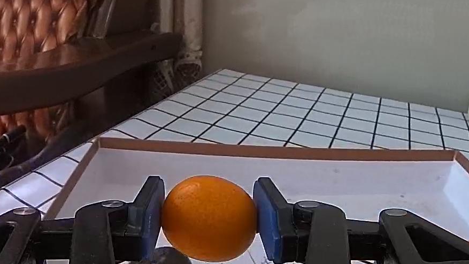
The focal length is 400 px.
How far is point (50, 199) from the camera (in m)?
0.313
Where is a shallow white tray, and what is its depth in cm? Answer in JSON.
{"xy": [437, 185], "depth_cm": 32.2}
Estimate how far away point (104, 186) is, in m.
0.320
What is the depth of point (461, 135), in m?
0.461
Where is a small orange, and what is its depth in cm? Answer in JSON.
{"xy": [208, 217], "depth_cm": 12.5}
